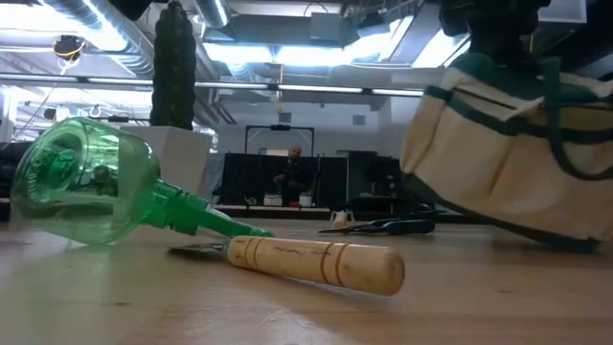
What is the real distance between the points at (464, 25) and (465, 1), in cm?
3.5
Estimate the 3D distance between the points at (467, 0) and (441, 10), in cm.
3.2
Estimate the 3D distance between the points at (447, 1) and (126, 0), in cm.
40.7
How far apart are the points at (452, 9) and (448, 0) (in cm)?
1.2
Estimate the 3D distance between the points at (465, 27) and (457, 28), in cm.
1.1
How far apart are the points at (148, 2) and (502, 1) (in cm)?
42.3
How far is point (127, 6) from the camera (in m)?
0.396
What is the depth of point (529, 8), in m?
0.347
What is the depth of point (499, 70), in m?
0.446
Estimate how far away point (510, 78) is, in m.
0.430
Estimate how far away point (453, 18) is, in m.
0.414
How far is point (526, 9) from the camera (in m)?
0.349
